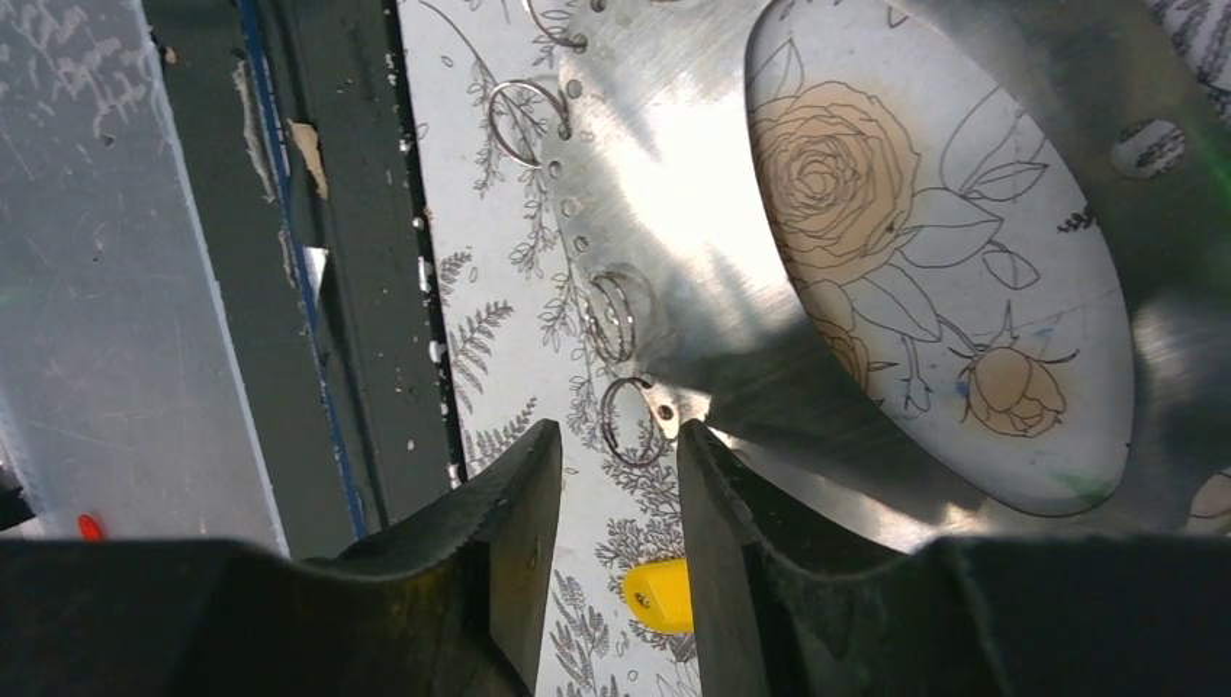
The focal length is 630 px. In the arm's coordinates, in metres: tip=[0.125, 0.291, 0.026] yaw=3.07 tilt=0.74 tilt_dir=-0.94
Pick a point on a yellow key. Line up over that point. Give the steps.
Yellow key: at (655, 596)
Going straight down, the gripper lands at: (659, 401)
Error right in the image ≈ 0.000 m
Error up in the image ≈ -0.061 m
Image right, in the arm's axes = (cos(yaw), sin(yaw)) = (cos(3.07), sin(3.07)) = (-0.997, 0.072)
Image up, in the arm's axes = (-sin(yaw), cos(yaw)) = (-0.072, -0.997)
Move = error right * image right + error up * image up = 0.000 * (-0.997, 0.072) + (-0.061) * (-0.072, -0.997) = (0.004, 0.061) m
New position = tip + move = (0.125, 0.291) + (0.004, 0.061) = (0.129, 0.352) m
Distance to move = sqrt(0.004^2 + 0.061^2) = 0.061 m
Lined up before the move (within 0.02 m)? 0.061 >= 0.02, so no
